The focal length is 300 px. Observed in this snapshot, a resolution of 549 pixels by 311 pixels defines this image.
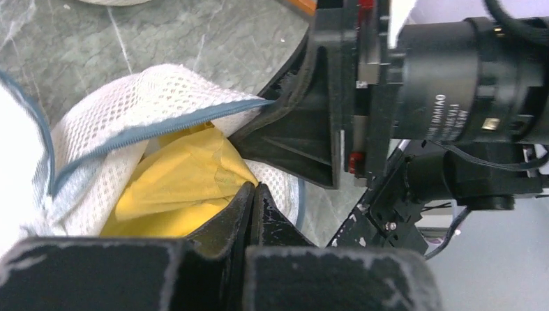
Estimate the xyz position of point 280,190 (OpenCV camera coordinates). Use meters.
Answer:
(0.003, 0.023, 0.194)

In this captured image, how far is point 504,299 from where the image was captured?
0.478 meters

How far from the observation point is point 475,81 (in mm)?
124

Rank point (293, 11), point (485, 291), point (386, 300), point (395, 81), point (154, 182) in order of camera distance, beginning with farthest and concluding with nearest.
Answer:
point (485, 291)
point (293, 11)
point (154, 182)
point (395, 81)
point (386, 300)

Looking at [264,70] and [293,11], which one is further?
[293,11]

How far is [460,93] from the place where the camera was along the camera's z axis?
0.414 ft

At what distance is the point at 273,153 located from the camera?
0.189m

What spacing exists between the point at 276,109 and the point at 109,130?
0.089 m

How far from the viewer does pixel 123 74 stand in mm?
274

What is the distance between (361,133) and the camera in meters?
0.142

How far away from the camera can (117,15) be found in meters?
0.281

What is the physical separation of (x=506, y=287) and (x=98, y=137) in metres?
0.613

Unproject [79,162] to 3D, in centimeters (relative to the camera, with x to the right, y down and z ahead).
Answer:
(-10.1, 0.3, 15.3)

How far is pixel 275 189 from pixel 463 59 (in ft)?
0.393

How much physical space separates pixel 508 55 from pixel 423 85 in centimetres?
3.3

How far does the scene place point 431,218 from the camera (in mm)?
408

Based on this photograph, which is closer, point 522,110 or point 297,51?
point 522,110

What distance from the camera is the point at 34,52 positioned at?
0.244m

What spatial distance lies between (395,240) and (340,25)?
0.342m

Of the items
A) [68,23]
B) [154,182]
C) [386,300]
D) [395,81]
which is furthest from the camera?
[68,23]

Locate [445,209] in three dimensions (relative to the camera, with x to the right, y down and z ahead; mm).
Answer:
(226, 72, 401)

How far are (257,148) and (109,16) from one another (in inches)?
8.36

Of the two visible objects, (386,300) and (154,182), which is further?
(154,182)
